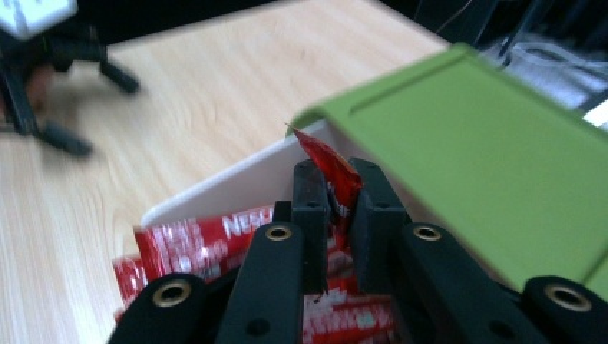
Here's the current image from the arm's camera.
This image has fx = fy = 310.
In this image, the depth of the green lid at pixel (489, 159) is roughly 149 millimetres.
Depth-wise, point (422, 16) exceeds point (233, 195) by 1397 millimetres.
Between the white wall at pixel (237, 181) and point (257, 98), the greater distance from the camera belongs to point (257, 98).
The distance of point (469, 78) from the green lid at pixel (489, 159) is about 69 millimetres.
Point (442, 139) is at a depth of 156 millimetres.
